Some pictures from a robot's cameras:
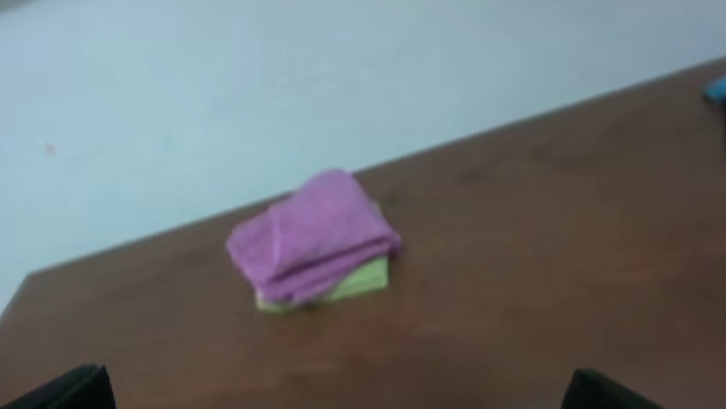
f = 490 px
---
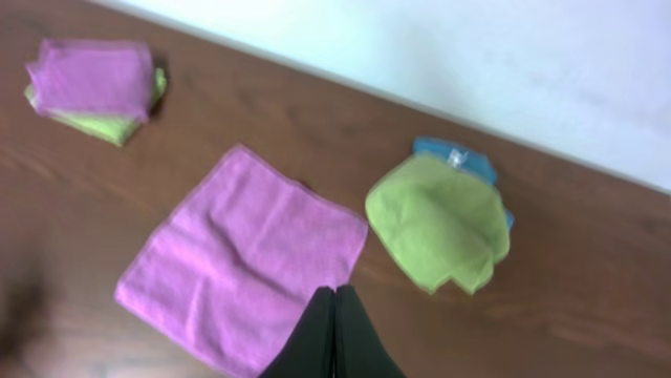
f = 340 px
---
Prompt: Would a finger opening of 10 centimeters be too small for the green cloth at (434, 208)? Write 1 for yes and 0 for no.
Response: 1

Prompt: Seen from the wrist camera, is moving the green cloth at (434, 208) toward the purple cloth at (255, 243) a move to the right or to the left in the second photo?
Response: left

